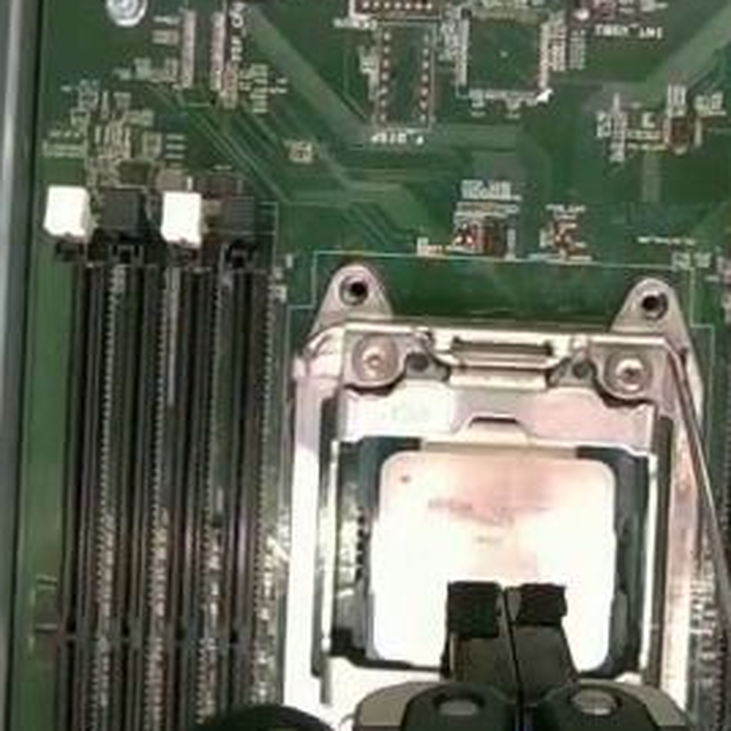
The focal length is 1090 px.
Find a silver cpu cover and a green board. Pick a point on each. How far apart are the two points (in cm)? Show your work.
Silver cpu cover: pixel (495, 440), depth ≈ 19.6 cm
Green board: pixel (424, 113), depth ≈ 20.5 cm
Offset in the image plane ≈ 6.1 cm
Depth offset = 20.5 − 19.6 = 0.9 cm
Distance = √(offset in the image plane² + depth offset²) = √(6.1² + 0.9²) = 6.2 cm
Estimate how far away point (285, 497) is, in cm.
20.2
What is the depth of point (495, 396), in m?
0.197
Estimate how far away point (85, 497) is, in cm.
20.1
